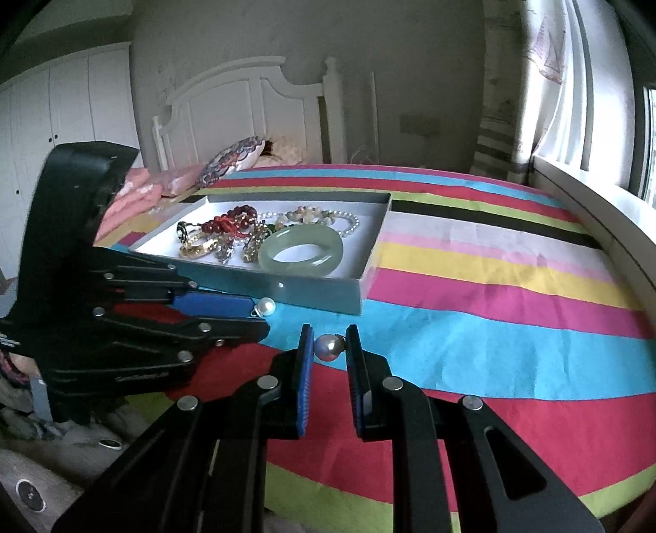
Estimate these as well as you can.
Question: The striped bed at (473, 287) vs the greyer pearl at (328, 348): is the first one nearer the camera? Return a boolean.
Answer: false

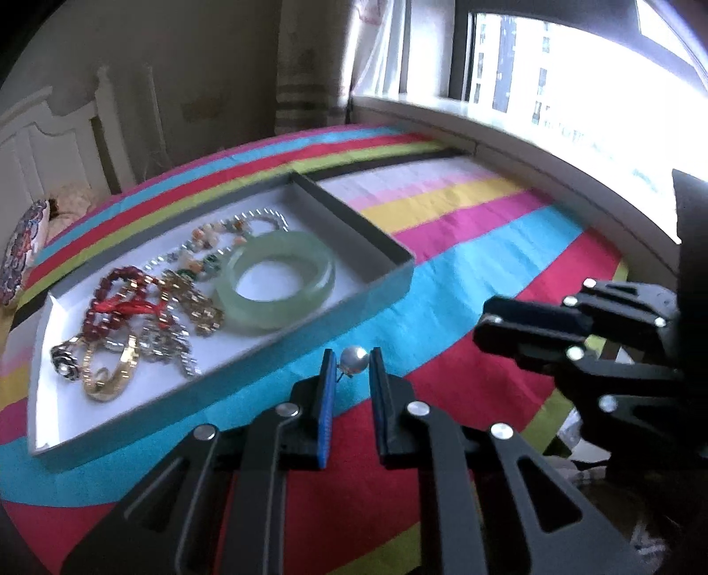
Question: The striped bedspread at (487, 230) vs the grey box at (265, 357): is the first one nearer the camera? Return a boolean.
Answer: false

